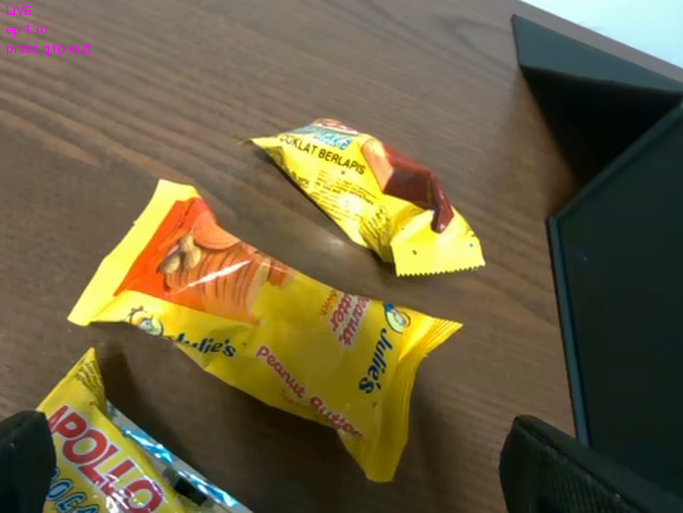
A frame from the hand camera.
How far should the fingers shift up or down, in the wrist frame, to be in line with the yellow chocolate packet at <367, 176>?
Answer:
18 mm up
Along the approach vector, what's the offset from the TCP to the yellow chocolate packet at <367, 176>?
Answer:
128 mm
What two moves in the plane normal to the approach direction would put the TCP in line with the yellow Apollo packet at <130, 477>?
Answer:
32 mm to the left, 20 mm down
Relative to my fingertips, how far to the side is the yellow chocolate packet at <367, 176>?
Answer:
39 mm to the right
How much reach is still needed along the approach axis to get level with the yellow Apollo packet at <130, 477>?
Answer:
8 mm
